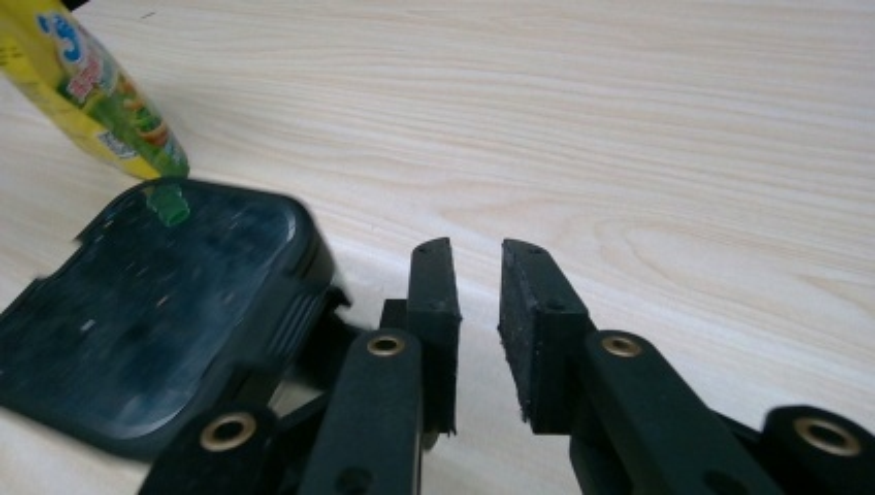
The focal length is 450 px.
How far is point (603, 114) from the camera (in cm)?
25.7
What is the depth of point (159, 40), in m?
0.40
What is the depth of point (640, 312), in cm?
18.3
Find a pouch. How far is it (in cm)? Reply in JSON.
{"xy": [93, 93], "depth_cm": 22.4}
